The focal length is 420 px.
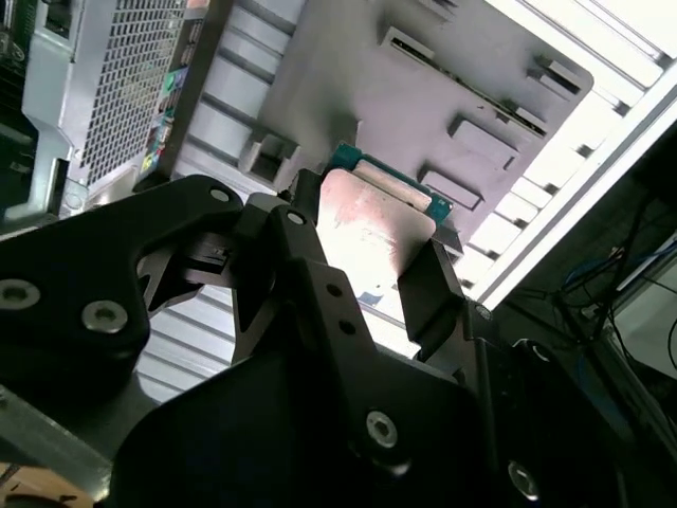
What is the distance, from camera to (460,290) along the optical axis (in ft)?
0.44

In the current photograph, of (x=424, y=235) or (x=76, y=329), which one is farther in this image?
(x=424, y=235)

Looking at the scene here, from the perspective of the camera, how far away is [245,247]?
0.356 feet

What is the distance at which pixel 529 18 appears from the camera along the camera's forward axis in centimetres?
29.9

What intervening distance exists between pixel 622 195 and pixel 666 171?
0.12 meters

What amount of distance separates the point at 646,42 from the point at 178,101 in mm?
356

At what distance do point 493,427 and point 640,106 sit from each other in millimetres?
359

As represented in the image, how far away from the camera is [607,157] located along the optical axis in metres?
0.35

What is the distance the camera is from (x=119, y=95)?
234 millimetres

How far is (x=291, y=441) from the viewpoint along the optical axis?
65mm

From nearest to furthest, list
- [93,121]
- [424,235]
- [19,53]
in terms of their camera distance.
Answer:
[424,235]
[93,121]
[19,53]

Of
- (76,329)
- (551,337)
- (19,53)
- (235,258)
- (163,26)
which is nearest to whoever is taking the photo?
(76,329)

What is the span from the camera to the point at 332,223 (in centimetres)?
14.8

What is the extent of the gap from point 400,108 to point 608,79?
0.527ft

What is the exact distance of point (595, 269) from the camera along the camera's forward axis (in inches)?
48.09

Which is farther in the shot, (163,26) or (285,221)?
(163,26)

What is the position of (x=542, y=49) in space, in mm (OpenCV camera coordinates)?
(151, -148, 306)

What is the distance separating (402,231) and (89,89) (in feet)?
0.54

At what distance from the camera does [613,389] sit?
97.4 cm

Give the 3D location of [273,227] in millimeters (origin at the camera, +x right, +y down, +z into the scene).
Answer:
(-17, -6, 109)

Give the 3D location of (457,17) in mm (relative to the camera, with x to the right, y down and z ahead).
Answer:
(86, -167, 298)

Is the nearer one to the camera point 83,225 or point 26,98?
point 83,225
